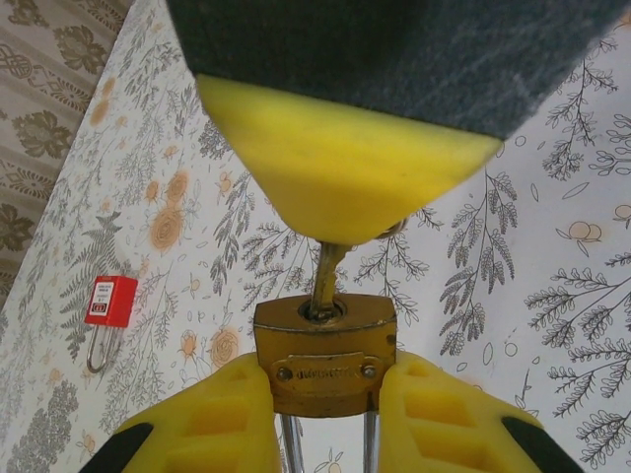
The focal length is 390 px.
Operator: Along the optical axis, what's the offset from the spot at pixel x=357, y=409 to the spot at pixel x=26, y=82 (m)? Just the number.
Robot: 0.432
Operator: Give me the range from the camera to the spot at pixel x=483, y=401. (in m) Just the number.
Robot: 0.068
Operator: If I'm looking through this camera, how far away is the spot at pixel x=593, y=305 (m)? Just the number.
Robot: 0.180
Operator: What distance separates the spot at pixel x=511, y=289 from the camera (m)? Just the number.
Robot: 0.200
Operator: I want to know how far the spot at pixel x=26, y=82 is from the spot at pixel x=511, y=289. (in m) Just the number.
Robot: 0.634
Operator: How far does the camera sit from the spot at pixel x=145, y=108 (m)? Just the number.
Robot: 0.455
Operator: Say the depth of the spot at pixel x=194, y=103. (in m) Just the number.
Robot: 0.404
